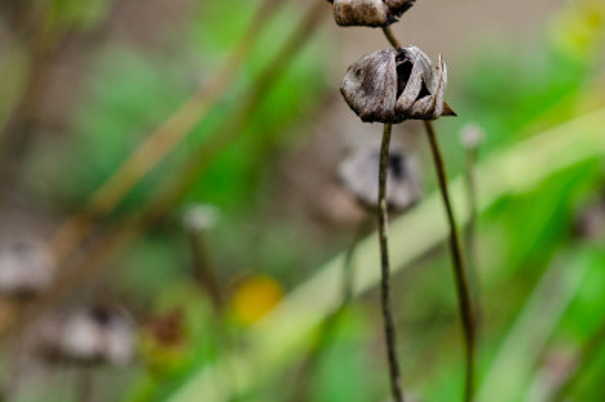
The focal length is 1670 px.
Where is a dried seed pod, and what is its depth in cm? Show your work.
Pixel: (396, 86)
Opposite edges: (340, 86), (446, 86)
Apparent span = 446 - 340 = 106 px
Physical span ≈ 1.3 cm
Depth = focal length × physical span / apparent span = 1670 × 1.3 / 106 = 20.5 cm
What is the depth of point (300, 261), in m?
0.489
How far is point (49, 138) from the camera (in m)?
0.522
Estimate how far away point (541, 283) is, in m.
0.390
